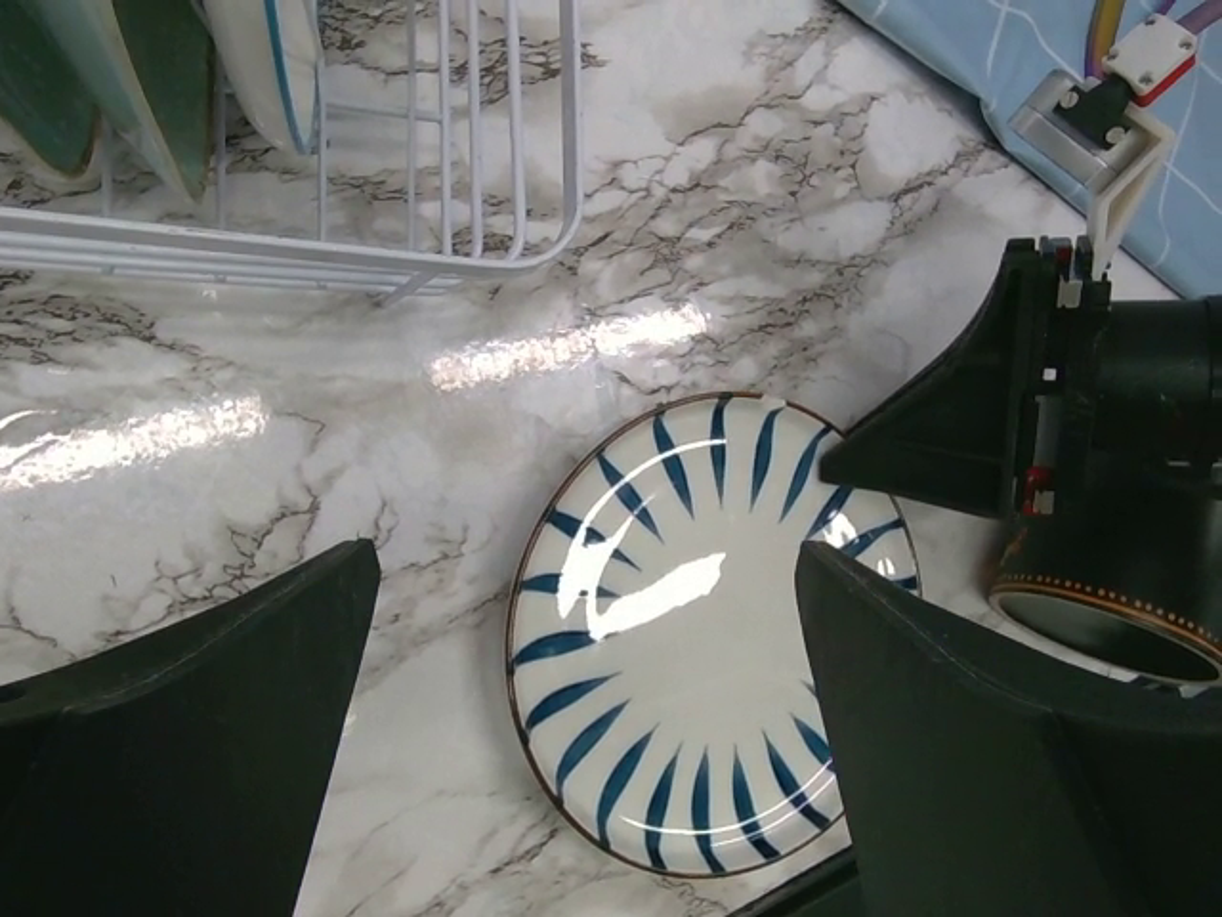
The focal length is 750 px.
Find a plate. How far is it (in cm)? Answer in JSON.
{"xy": [663, 698], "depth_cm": 31.8}
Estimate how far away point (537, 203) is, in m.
0.30
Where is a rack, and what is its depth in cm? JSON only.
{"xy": [440, 186], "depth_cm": 28.9}
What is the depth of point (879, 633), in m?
0.10
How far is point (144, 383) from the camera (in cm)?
24.8
